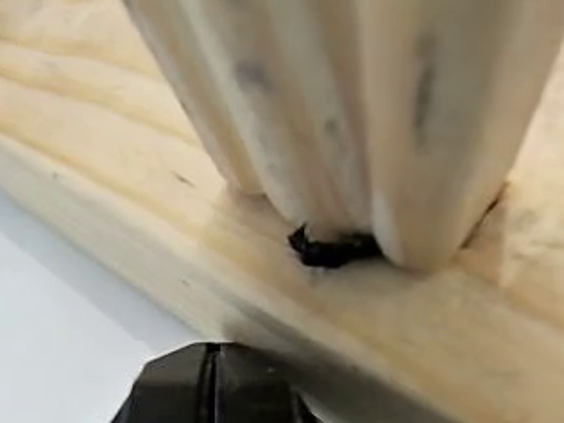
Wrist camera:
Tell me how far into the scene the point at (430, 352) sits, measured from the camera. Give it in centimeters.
6.6 centimeters
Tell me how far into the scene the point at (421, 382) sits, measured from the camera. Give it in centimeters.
6.4 centimeters
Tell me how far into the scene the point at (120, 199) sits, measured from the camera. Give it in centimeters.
9.6 centimeters
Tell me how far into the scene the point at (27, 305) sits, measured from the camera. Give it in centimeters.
12.5 centimeters
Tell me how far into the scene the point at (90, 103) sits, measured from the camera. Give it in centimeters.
11.4 centimeters
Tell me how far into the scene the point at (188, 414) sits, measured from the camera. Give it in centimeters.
6.7 centimeters
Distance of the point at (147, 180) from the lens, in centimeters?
9.7 centimeters
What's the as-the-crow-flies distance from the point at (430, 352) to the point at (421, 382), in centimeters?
0.4 centimeters
